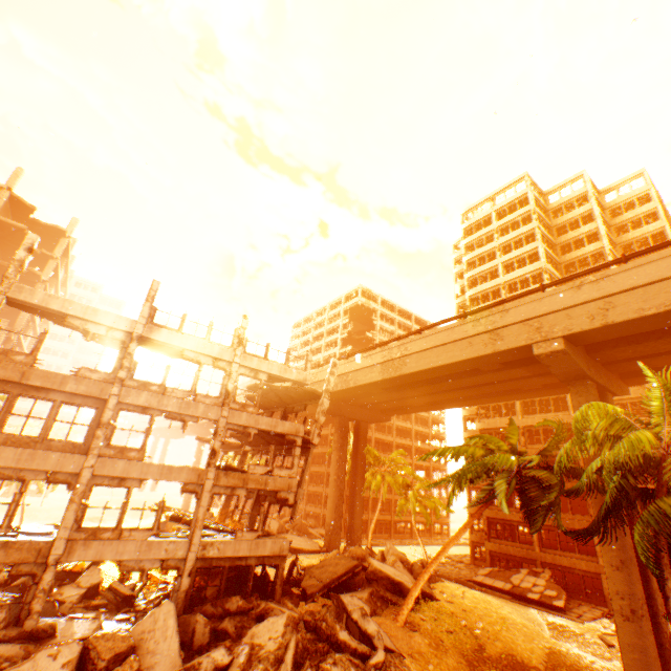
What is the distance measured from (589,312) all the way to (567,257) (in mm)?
30176

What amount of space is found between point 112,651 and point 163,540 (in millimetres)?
3910

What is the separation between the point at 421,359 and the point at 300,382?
10.5 metres

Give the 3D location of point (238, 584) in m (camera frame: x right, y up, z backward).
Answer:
(-4.91, -12.62, -17.00)

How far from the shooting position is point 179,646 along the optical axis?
12.1m

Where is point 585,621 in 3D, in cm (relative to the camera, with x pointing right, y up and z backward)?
(1771, -2024, -2377)

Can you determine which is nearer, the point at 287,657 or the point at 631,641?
the point at 287,657

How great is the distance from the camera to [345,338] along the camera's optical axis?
212ft

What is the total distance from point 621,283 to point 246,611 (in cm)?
2377

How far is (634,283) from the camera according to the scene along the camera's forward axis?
16.6 metres

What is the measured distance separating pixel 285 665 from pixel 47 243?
49.8 metres

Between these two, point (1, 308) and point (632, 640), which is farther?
point (632, 640)

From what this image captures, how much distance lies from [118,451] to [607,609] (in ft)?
119

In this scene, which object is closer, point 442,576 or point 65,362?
point 442,576

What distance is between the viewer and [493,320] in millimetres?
22203

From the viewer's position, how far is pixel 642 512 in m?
10.0

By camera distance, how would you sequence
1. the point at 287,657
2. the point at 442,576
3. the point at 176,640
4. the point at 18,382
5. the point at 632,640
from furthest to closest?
the point at 442,576
the point at 632,640
the point at 18,382
the point at 176,640
the point at 287,657

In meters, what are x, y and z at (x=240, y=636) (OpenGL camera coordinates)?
(-3.90, -12.38, -13.78)

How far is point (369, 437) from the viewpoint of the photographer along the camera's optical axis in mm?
55281

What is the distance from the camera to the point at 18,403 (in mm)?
60000

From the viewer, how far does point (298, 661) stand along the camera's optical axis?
11.7 metres

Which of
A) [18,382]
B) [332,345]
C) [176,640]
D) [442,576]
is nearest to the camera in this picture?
[176,640]

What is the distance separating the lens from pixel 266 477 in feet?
59.3
